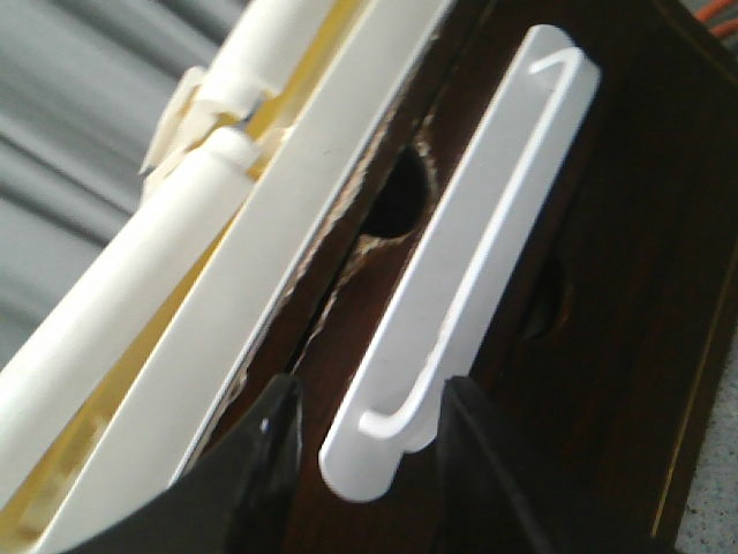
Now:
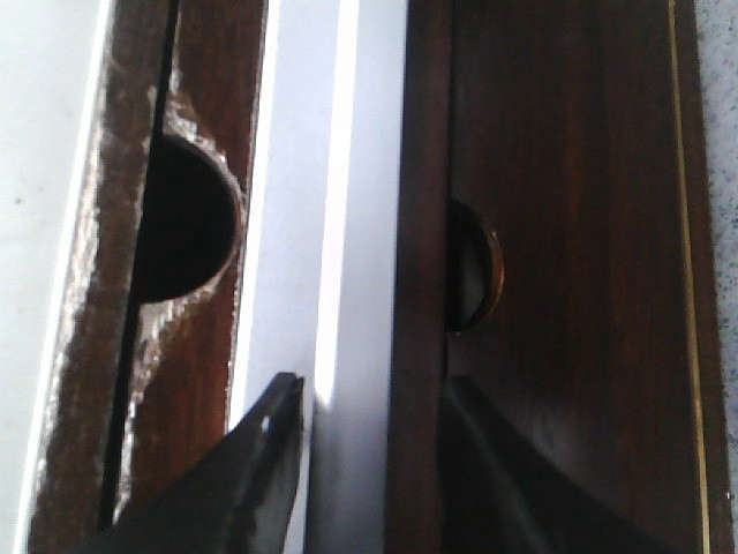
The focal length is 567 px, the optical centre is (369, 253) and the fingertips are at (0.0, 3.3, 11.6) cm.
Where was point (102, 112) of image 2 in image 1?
[388, 122]
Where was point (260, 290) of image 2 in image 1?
[427, 254]
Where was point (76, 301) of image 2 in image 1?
[338, 215]
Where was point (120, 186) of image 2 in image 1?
[380, 165]
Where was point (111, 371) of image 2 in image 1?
[338, 259]
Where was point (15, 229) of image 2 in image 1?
[319, 166]
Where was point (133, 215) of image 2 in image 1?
[378, 183]
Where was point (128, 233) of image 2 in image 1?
[373, 192]
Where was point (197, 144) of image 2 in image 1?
[424, 159]
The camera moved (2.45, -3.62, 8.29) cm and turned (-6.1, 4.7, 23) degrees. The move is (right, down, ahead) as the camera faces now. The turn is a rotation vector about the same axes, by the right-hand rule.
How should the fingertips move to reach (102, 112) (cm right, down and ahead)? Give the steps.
Same point in image 1: (388, 122)
Lens distortion: small
Without the rotation = (388, 122) rotated by (6.1, -4.7, -23) degrees = (276, 70)
Parallax in x = 276 - 102 = 174 px
Pixels from centre = 276 - 369 = -93 px
Depth = (focal length * move right - pixels from centre * move ahead) / parallax = (567 * 2.45 - (-93) * 8.29) / 174 = (1389.15 - (-770.97)) / 174 = 2160.12 / 174 = 12.4 cm
Right of the camera = (x - centre x) * depth / focal length = (102 - 369) * 12.4 / 567 = -5.8 cm
Down from the camera = (y - centre y) * depth / focal length = (112 - 253) * 12.4 / 567 = -3.1 cm
Offset = (right, down, depth) - fingertips = (-5.8, -3.1, 12.4) - (0.0, 3.3, 11.6) = (-5.8, -6.4, 0.8) cm
If I closed now, would that point be between the fingertips? no
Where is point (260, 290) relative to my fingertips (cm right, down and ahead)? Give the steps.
Same point in image 1: (427, 254)
Lens distortion: small
Without the rotation = (427, 254) rotated by (6.1, -4.7, -23) degrees = (366, 181)
Parallax in y = 181 - 290 = -109 px
Pixels from centre = 181 - 253 = -72 px
Depth = (focal length * move down - pixels from centre * move ahead) / parallax = (567 * (-3.62) - (-72) * 8.29) / (-109) = (-2052.54 - (-596.88)) / (-109) = -1455.66 / (-109) = 13.4 cm
Right of the camera = (x - centre x) * depth / focal length = (260 - 369) * 13.4 / 567 = -2.6 cm
Down from the camera = (y - centre y) * depth / focal length = (290 - 253) * 13.4 / 567 = 0.9 cm
Offset = (right, down, depth) - fingertips = (-2.6, 0.9, 13.4) - (0.0, 3.3, 11.6) = (-2.6, -2.4, 1.8) cm
If I closed now, would that point be between the fingertips? no
